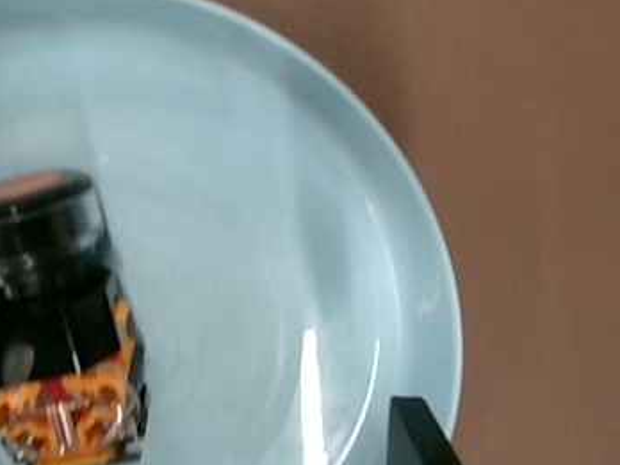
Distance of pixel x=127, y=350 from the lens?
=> 0.165 m
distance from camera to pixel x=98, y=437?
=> 0.160 m
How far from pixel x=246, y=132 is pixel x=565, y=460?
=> 0.131 m
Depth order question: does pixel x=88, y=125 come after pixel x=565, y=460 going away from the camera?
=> no
